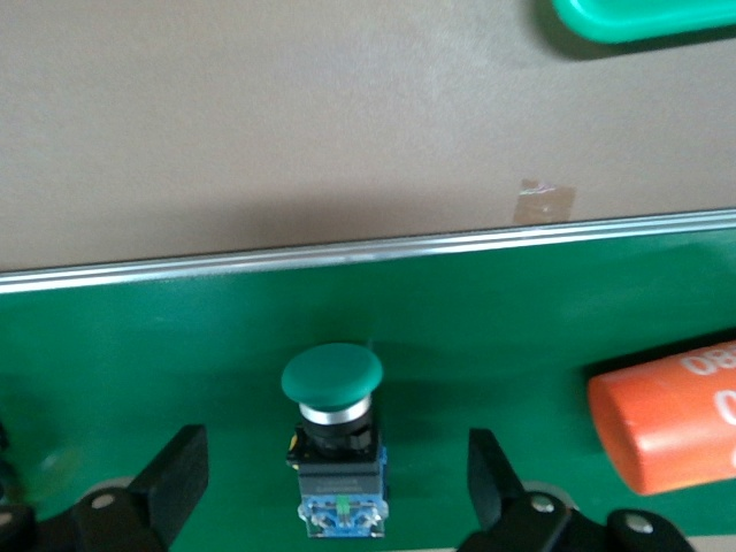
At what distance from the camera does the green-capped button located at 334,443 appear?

6.8 inches

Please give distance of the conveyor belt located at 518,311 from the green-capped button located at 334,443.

3.6 inches

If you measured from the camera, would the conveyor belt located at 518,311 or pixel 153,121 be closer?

the conveyor belt located at 518,311

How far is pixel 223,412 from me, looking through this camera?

7.8 inches

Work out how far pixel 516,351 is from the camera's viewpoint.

7.3 inches

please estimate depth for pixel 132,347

7.5 inches

